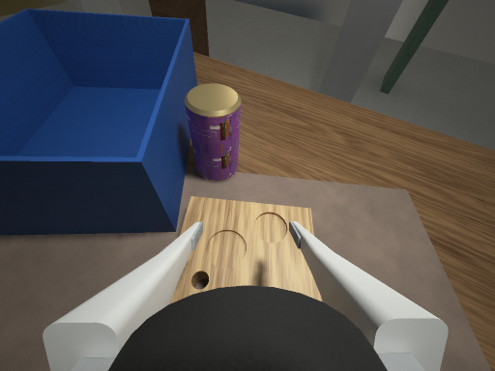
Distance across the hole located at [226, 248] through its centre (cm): 4 centimetres
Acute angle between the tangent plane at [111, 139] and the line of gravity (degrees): 90 deg
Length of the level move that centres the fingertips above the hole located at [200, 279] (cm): 5 centimetres
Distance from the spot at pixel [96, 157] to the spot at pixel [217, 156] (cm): 14 centimetres
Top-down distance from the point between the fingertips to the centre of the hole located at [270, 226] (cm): 5 centimetres
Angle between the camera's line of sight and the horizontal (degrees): 53 deg
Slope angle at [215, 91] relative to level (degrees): 0 deg
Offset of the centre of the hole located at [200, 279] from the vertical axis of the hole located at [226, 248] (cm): 4 centimetres
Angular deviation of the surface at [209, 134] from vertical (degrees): 0 deg
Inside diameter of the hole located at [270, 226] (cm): 4 centimetres
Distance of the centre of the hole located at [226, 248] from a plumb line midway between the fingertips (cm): 2 centimetres
